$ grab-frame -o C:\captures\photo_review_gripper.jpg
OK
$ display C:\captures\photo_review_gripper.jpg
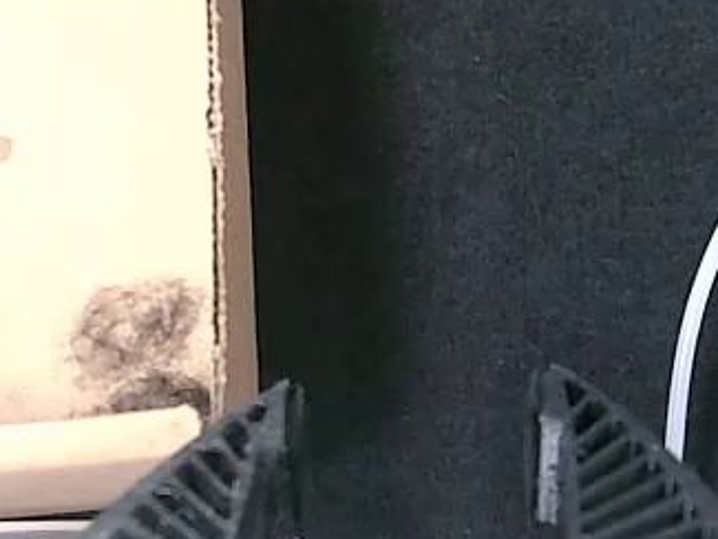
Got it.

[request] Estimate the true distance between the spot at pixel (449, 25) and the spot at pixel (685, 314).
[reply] Looks like 7.9 centimetres.
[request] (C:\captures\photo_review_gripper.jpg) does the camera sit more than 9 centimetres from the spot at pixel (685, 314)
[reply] yes
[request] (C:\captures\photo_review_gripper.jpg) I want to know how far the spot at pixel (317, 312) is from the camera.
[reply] About 19.6 centimetres from the camera.
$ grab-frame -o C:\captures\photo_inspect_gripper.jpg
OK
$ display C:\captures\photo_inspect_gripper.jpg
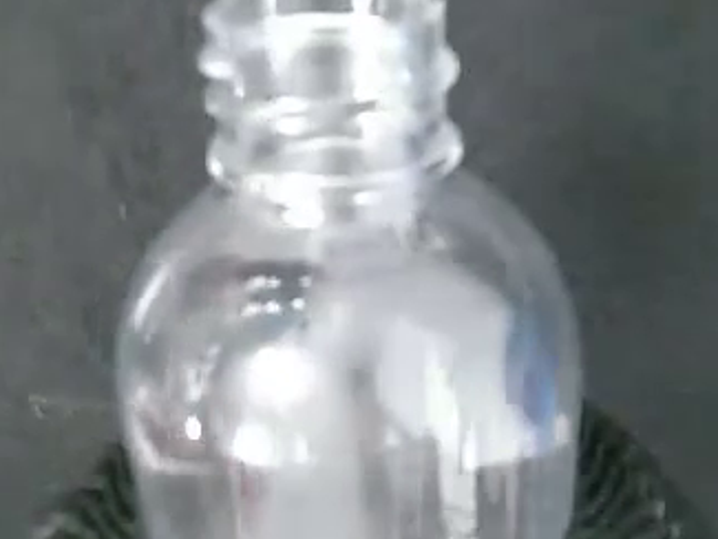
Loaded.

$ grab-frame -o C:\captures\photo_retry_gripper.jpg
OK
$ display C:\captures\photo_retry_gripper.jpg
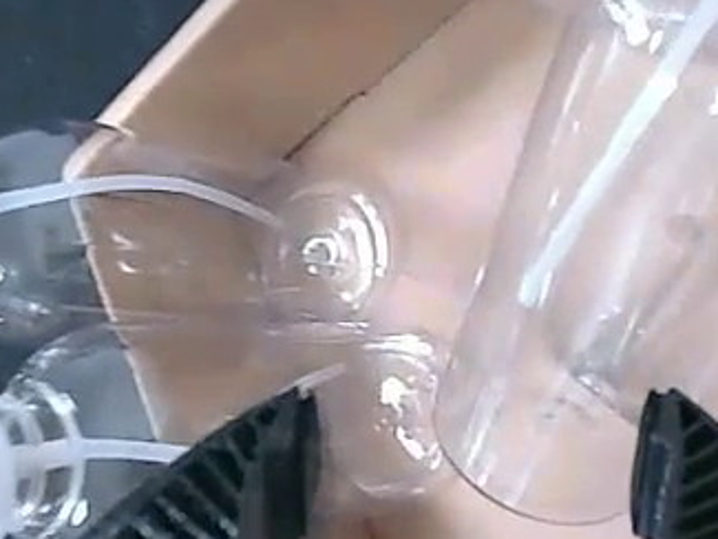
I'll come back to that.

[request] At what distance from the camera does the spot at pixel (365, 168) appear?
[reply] Approximately 24.1 centimetres.
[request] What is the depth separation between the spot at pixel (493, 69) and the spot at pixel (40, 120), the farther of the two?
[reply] Just about 11.4 centimetres.
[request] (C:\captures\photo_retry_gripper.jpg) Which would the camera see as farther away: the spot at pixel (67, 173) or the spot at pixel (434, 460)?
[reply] I'd go with the spot at pixel (434, 460).
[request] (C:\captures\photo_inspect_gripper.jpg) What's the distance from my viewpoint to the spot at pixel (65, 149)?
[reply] The depth is 16.3 centimetres.
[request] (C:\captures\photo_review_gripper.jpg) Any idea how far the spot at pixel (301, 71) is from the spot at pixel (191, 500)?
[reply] approx 12.5 centimetres
